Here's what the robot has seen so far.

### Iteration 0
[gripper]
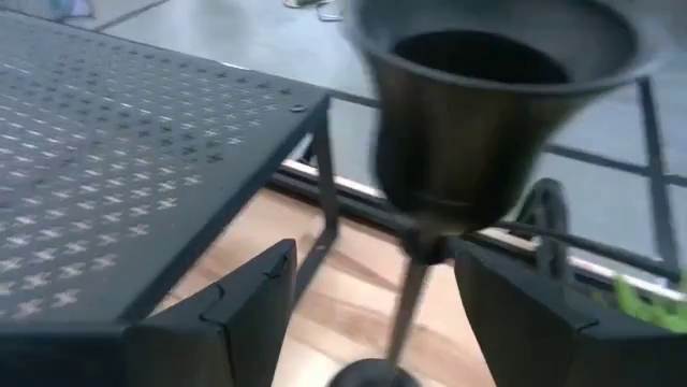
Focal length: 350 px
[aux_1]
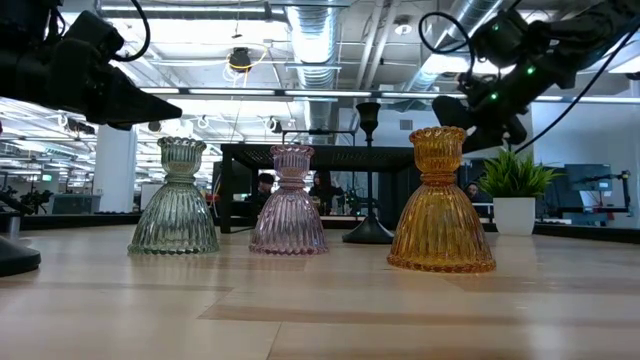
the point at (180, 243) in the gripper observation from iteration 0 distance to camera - 13.7 centimetres
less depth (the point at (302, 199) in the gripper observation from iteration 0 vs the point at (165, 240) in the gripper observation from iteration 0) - the point at (165, 240) in the gripper observation from iteration 0

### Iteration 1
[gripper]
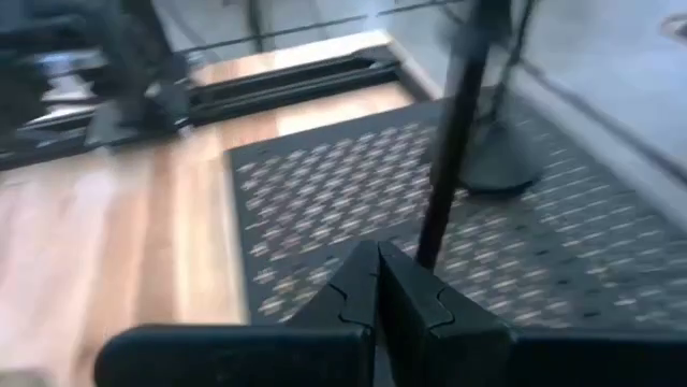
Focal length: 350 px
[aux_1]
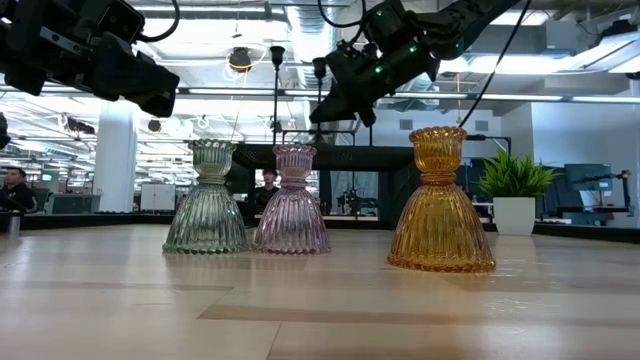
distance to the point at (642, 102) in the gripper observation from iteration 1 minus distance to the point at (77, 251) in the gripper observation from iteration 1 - 145.4 centimetres
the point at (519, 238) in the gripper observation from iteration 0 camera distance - 29.2 centimetres
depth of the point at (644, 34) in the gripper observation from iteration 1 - 226.2 centimetres
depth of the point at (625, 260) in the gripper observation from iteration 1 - 16.3 centimetres
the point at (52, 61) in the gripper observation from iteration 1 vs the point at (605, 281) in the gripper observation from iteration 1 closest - the point at (605, 281) in the gripper observation from iteration 1
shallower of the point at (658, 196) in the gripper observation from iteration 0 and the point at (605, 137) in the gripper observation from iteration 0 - the point at (658, 196) in the gripper observation from iteration 0
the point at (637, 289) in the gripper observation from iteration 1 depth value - 15.3 centimetres
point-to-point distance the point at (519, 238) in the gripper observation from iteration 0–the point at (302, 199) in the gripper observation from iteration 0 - 19.7 centimetres
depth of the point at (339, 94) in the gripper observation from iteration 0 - 201.2 centimetres
